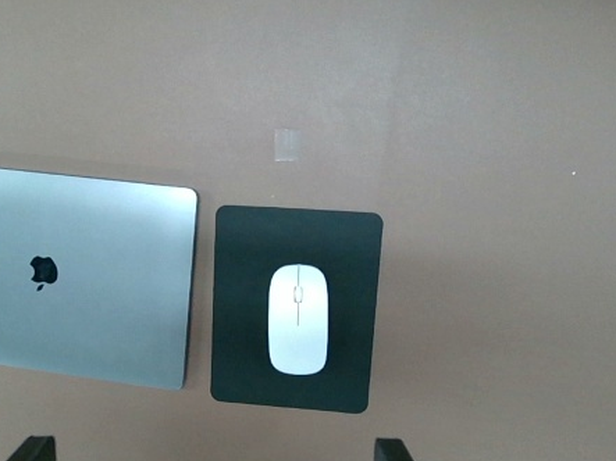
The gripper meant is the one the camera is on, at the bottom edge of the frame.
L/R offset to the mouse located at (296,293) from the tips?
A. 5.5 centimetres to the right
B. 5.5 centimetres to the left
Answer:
A
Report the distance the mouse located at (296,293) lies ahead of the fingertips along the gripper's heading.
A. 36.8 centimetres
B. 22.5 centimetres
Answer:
A
